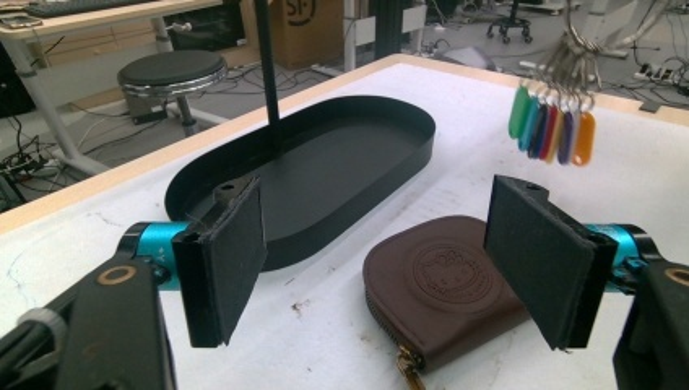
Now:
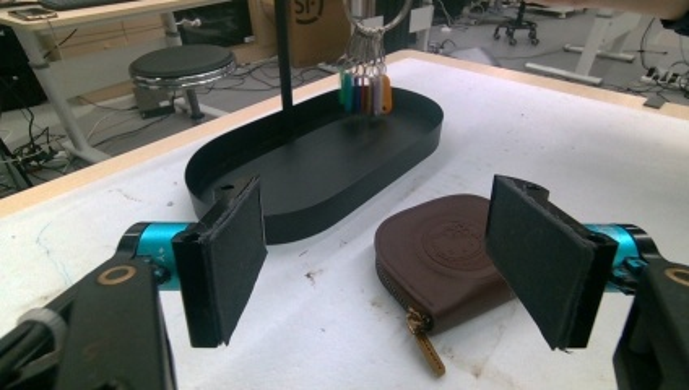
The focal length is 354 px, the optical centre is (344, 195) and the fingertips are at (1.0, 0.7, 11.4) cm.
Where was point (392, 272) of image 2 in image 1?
[381, 306]
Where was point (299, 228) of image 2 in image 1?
[287, 253]
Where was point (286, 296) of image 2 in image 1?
[271, 331]
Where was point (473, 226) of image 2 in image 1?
[467, 252]
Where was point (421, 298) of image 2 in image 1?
[412, 336]
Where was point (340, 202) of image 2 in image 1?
[330, 222]
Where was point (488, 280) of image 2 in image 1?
[482, 314]
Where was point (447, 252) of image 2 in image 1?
[439, 282]
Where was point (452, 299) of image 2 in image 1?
[444, 337]
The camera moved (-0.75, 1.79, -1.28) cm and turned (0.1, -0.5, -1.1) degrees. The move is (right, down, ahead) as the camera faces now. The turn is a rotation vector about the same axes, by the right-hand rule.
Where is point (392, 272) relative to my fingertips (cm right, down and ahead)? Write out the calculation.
In image 1: (381, 306)
Lens distortion: small
Corrected for the turn = (381, 306) rotated by (-0.1, 0.5, 1.1) degrees = (382, 308)
Disparity in y = 308 - 272 = 36 px
Pixels from centre = 308 - 195 = 113 px
Depth = (focal length * move down - pixels from centre * move ahead) / disparity = (354 * 1.79 - 113 * (-1.28)) / 36 = (633.66 - (-144.64)) / 36 = 778.3 / 36 = 21.6 cm
Right of the camera = (x - centre x) * depth / focal length = (392 - 344) * 21.6 / 354 = 2.9 cm
Down from the camera = (y - centre y) * depth / focal length = (272 - 195) * 21.6 / 354 = 4.7 cm
Offset = (right, down, depth) - fingertips = (2.9, 4.7, 21.6) - (1.0, 0.7, 11.4) = (1.9, 4.0, 10.2) cm
Between the fingers? no
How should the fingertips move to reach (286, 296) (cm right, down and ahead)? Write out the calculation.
In image 1: (271, 331)
Lens distortion: small
Corrected for the turn = (271, 331) rotated by (-0.1, 0.5, 1.1) degrees = (272, 330)
Disparity in y = 330 - 296 = 34 px
Pixels from centre = 330 - 195 = 135 px
Depth = (focal length * move down - pixels from centre * move ahead) / disparity = (354 * 1.79 - 135 * (-1.28)) / 34 = (633.66 - (-172.8)) / 34 = 806.46 / 34 = 23.7 cm
Right of the camera = (x - centre x) * depth / focal length = (286 - 344) * 23.7 / 354 = -3.9 cm
Down from the camera = (y - centre y) * depth / focal length = (296 - 195) * 23.7 / 354 = 6.8 cm
Offset = (right, down, depth) - fingertips = (-3.9, 6.8, 23.7) - (1.0, 0.7, 11.4) = (-4.9, 6.1, 12.3) cm
Between the fingers? no
